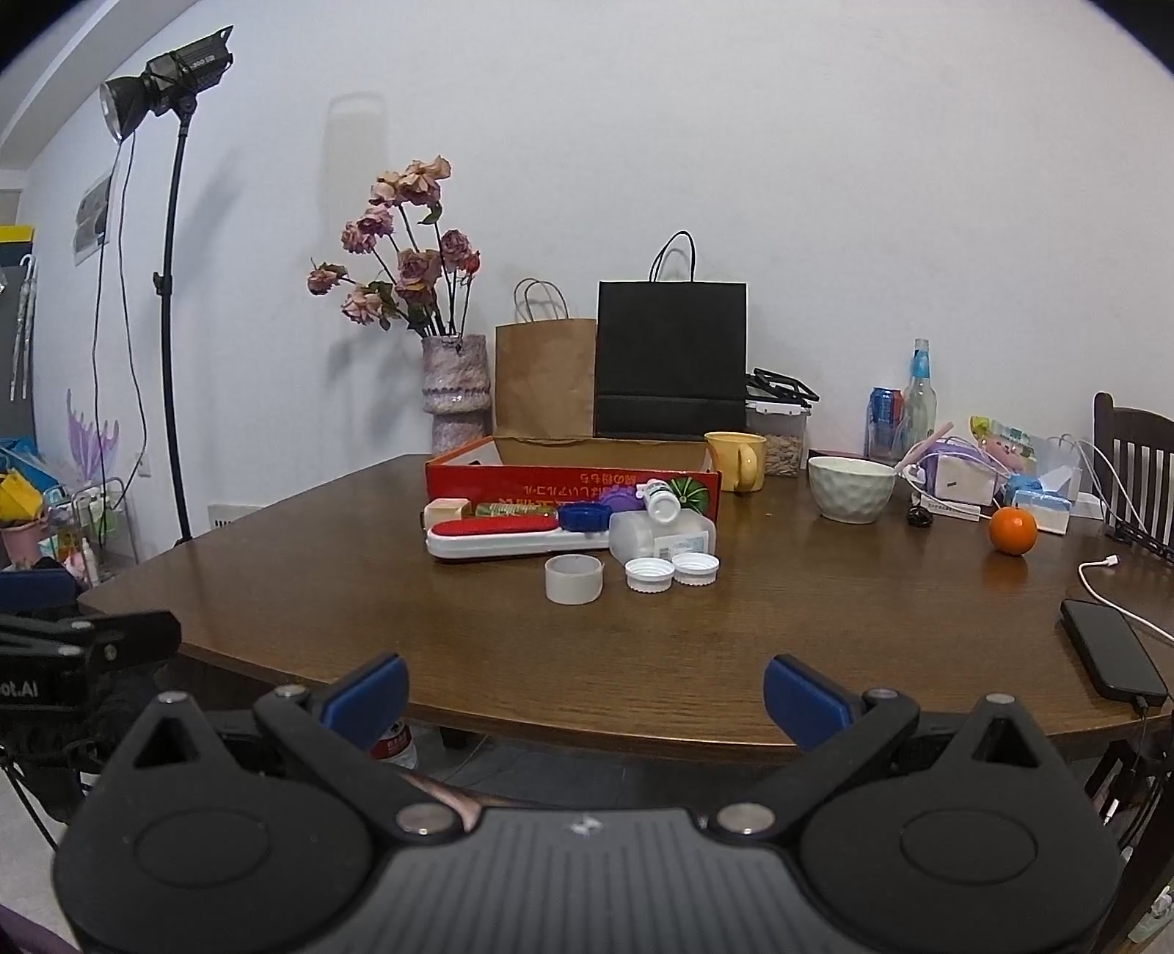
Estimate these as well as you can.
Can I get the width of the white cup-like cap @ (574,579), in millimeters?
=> Somewhere near 46 mm.
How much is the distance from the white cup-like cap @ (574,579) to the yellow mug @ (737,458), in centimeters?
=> My estimate is 42.7 cm.
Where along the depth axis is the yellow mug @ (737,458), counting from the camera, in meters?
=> Roughly 0.758 m from the viewpoint.
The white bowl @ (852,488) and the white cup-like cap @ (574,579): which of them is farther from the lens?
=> The white bowl is further away.
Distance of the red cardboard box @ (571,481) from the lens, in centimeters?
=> About 58.5 cm.
